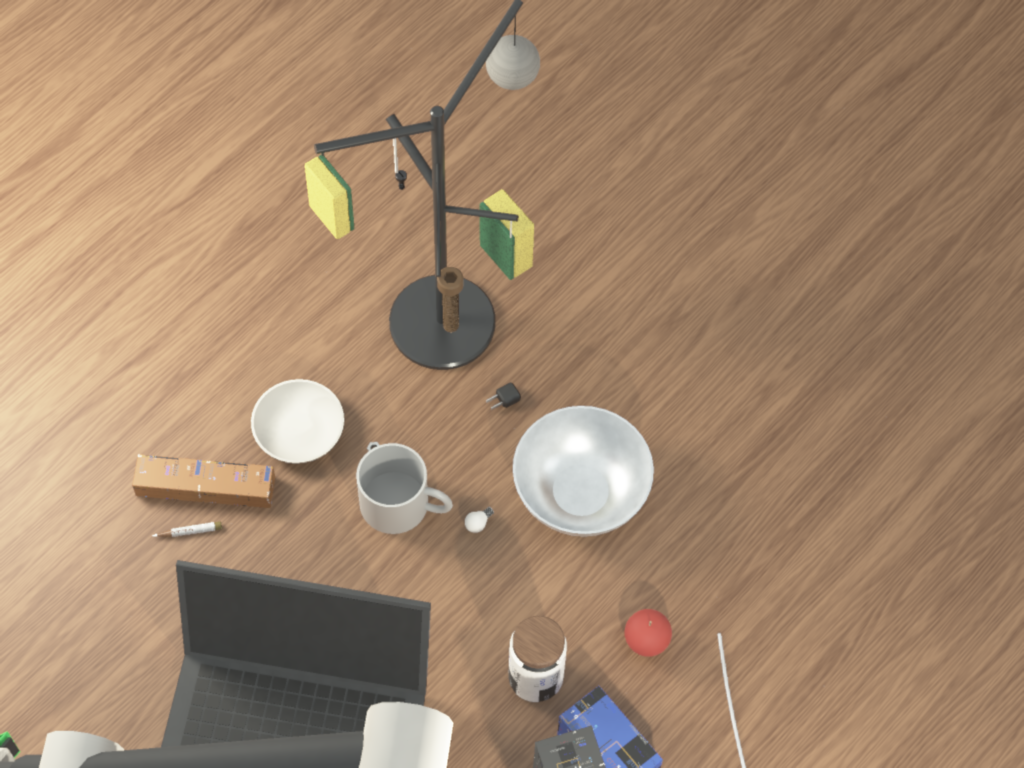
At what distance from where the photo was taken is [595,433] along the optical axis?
2.85m

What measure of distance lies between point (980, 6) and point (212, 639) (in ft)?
4.90

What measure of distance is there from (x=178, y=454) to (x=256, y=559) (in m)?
0.19

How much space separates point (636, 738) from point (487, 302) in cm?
66.9

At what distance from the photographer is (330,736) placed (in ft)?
6.54

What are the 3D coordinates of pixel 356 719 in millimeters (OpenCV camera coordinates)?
(-194, 419, 2679)

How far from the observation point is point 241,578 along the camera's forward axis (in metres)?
2.57

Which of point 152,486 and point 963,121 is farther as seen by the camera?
point 963,121

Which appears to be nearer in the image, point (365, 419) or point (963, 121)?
point (365, 419)

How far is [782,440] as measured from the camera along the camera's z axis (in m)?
2.88

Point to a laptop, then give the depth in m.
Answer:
(289, 656), 2.678 m

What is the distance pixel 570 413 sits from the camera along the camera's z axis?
9.265 feet

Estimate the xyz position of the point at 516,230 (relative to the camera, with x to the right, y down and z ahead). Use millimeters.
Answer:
(6, -193, 2699)

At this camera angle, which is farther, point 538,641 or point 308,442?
point 308,442

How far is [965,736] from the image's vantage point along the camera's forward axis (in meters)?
2.69

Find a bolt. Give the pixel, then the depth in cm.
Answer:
(450, 294), 252.9 cm

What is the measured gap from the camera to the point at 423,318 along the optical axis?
2.94 m

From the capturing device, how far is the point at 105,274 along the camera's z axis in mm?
2979

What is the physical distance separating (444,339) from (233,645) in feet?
1.72
